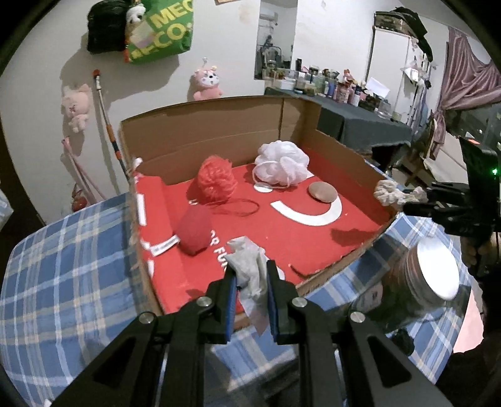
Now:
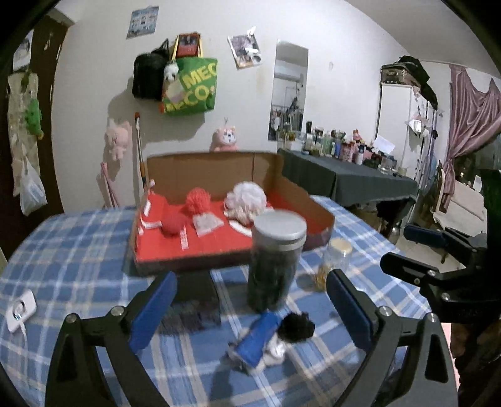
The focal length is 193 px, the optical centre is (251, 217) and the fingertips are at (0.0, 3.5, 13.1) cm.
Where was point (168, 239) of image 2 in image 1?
[194, 259]
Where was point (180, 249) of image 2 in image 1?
[220, 268]
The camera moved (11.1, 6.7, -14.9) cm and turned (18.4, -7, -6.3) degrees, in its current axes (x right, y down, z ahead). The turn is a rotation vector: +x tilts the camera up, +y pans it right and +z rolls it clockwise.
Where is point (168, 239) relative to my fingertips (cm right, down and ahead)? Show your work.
In image 1: (194, 259)
Lens distortion: small
With the camera's turn undone = (194, 259) rotated by (-18.4, 7, 6.3) degrees = (205, 322)
Disparity in y = 322 - 239 = 83 px
Pixels from centre = 322 - 217 = 105 px
Depth = (focal length × move down - pixels from centre × move ahead) / disparity = (193 × 6.7 - 105 × (-14.9)) / 83 = (1293.1 - (-1564.5)) / 83 = 2857.6 / 83 = 34.4 cm
Right of the camera ≈ -15.9 cm
Down from the camera ≈ 4.3 cm
From the fingertips = (right, down, depth) - fingertips = (-15.9, 4.3, 34.4) - (0.0, 3.5, 13.1) = (-15.9, 0.8, 21.3) cm
Between the fingers? no
